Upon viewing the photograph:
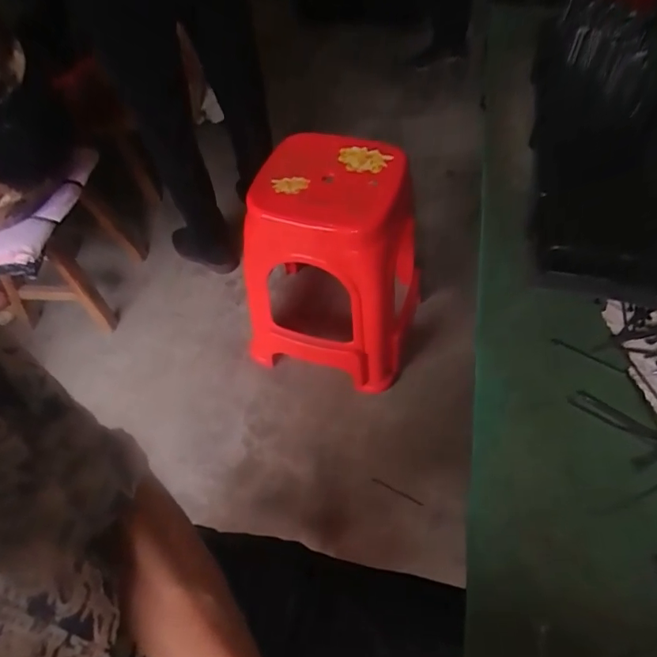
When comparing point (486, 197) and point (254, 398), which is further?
point (254, 398)

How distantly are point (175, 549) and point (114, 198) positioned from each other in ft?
4.797

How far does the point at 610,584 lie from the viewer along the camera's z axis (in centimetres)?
41.5

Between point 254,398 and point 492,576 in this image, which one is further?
point 254,398

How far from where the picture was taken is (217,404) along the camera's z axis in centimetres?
120.7

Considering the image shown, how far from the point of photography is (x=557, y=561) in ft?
1.402

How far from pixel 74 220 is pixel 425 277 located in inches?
39.04

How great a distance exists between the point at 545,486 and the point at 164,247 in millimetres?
1387

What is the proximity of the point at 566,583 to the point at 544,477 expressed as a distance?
0.088 metres

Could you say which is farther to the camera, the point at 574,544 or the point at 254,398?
the point at 254,398

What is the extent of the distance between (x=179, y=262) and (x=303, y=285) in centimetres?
45.1

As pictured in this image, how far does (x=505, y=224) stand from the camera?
0.606 m

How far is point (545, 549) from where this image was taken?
432 millimetres

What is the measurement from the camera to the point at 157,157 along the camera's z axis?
1399mm

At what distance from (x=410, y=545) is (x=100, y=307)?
0.985 metres

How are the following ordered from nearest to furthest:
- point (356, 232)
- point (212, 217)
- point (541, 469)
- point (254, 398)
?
point (541, 469)
point (356, 232)
point (254, 398)
point (212, 217)

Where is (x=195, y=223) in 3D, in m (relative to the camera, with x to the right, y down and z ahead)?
(-0.403, -0.319, 1.488)

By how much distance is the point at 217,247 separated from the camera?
147.4 centimetres

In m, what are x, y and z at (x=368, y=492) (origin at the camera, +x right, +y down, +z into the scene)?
(0.084, 0.343, 1.026)

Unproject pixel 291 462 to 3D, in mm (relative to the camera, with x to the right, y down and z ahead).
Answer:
(-81, 291, 1068)

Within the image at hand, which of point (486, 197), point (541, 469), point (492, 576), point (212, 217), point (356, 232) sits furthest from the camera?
point (212, 217)

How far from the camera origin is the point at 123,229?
148.3 cm

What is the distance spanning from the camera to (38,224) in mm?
1109
